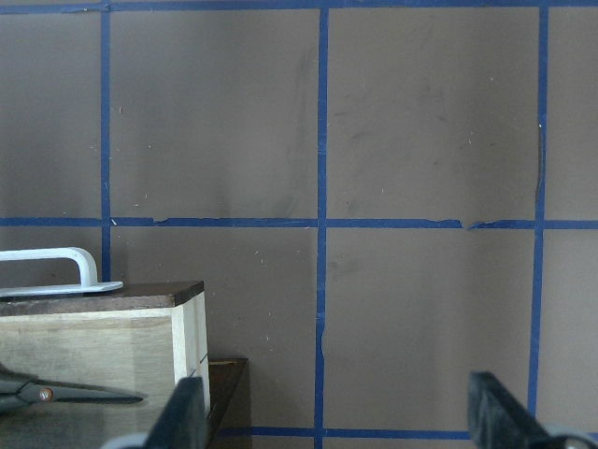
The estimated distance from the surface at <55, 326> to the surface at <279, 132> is 0.29 m.
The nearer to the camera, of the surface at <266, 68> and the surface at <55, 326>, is the surface at <55, 326>.
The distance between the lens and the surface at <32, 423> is 0.37 m.
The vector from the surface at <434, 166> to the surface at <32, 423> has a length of 0.46 m.
